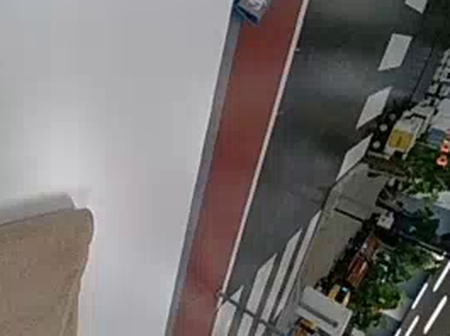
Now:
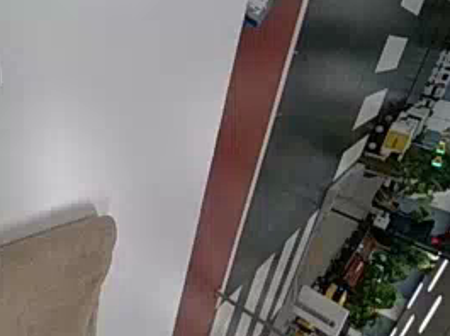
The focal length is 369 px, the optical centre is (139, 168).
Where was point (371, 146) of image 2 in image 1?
[374, 145]
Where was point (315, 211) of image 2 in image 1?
[317, 211]
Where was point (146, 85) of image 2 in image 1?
[127, 71]
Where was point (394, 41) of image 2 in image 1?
[398, 39]
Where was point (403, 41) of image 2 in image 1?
[407, 39]
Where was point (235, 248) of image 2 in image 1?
[236, 248]
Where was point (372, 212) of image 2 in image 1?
[376, 212]
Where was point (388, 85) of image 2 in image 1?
[391, 84]
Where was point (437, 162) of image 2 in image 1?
[442, 160]
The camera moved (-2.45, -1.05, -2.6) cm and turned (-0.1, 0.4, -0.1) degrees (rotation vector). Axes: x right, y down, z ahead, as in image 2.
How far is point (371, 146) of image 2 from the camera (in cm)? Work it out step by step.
Same point in image 1: (374, 145)
Lens distortion: small
Without the rotation = (374, 145) rotated by (0.1, -0.4, 0.1) degrees = (370, 145)
Disparity in x = 370 − 371 = -1 px, too small to triangulate
Estimated depth ≈ 760.3 cm
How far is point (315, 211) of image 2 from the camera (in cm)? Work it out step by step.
Same point in image 1: (317, 211)
Lens distortion: small
Without the rotation = (317, 211) rotated by (0.1, -0.4, 0.1) degrees = (314, 211)
Disparity in x = 314 − 315 = -1 px, too small to triangulate
Estimated depth ≈ 591.2 cm
